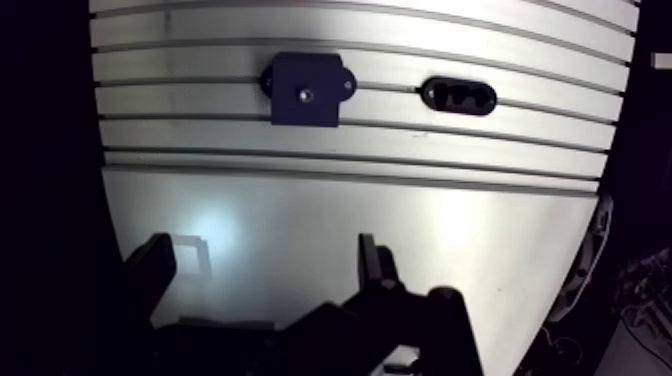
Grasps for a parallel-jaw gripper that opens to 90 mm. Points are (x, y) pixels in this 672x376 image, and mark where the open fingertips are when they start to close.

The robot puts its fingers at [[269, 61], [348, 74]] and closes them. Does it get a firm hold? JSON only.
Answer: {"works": true}

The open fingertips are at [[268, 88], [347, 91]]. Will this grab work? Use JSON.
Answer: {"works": true}

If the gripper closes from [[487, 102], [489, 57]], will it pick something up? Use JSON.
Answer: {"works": false, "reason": "finger_hits_object"}

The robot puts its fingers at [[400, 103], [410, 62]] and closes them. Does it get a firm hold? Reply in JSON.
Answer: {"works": false, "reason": "misses"}

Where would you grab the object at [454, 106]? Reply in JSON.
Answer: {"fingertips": [[459, 119], [462, 74]]}

